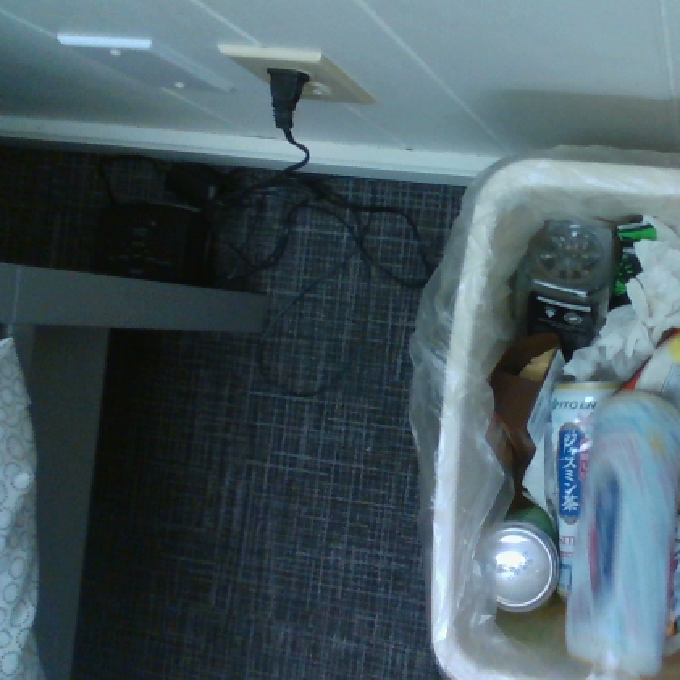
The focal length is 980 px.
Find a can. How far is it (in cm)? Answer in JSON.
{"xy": [525, 569], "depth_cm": 69.3}
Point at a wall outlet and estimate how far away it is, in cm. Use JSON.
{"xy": [341, 86], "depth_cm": 76.3}
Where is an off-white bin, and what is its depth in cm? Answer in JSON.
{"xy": [661, 172], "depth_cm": 64.8}
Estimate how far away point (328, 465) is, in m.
1.06
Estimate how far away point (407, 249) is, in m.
1.06
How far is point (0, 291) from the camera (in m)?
0.70
